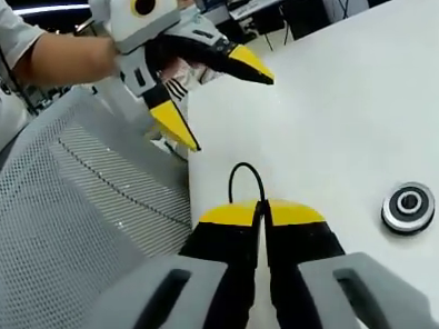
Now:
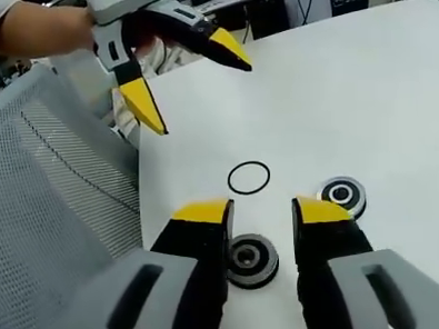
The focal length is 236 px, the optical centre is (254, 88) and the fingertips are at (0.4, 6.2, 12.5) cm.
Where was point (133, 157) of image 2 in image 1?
[182, 170]
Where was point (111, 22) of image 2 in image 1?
[133, 50]
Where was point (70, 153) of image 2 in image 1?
[113, 173]
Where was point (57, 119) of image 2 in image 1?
[97, 141]
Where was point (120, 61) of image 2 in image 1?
[147, 87]
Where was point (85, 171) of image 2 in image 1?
[130, 190]
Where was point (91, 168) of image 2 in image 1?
[137, 186]
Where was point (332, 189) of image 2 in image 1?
[401, 197]
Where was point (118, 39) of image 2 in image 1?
[143, 65]
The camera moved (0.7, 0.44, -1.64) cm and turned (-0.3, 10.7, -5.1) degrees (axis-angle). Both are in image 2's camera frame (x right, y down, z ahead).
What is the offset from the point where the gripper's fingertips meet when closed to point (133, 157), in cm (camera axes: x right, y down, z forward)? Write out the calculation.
Match in image 1: (182, 170)
Lens distortion: too large to triangulate
Estimated depth ≈ 29.7 cm
Right of the camera ≈ -17.3 cm
Down from the camera ≈ 9.9 cm
From the fingertips = (right, down, depth) − fingertips = (-17.3, 9.9, 29.7) − (0.4, 6.2, 12.5) = (-17.7, 3.7, 17.2) cm
Would the fingertips close on that exact spot? no
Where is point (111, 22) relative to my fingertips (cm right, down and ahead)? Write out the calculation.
Match in image 1: (133, 50)
Lens distortion: too large to triangulate
Estimated depth ≈ 19.1 cm
Right of the camera ≈ -13.8 cm
Down from the camera ≈ -6.3 cm
From the fingertips = (right, down, depth) − fingertips = (-13.8, -6.3, 19.1) − (0.4, 6.2, 12.5) = (-14.2, -12.5, 6.6) cm
Would the fingertips close on that exact spot? no
